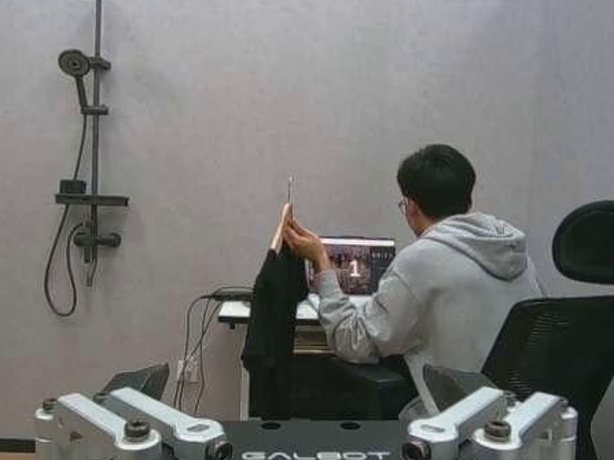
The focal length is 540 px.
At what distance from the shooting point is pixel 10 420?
2210 mm

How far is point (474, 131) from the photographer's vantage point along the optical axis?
2309 millimetres

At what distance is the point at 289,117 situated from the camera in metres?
2.252

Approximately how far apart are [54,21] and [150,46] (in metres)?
0.407

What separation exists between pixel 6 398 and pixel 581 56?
2672 mm

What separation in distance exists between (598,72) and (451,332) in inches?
49.44

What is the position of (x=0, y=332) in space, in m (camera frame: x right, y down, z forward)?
(-1.308, 0.440, 2.194)

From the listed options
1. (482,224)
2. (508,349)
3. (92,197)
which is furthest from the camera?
(92,197)

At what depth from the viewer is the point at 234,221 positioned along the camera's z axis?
225.2 cm

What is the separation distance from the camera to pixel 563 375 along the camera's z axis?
117.6 cm

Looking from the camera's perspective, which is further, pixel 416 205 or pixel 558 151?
pixel 558 151

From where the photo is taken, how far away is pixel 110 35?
2.187m

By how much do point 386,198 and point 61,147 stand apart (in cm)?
137.5

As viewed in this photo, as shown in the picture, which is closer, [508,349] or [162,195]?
[508,349]

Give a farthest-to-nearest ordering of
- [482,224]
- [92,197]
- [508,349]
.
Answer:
[92,197] → [482,224] → [508,349]

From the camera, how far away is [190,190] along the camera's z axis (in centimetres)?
223.4

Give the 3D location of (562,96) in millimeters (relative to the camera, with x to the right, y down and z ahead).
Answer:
(976, -509, 2141)

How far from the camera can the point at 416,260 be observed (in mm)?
1260

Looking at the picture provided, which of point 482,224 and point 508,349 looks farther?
point 482,224

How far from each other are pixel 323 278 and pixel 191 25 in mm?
1368

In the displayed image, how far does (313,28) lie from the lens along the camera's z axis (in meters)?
2.246

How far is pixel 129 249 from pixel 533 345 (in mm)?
1651

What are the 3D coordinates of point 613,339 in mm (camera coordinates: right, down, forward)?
(633, 229, 1142)
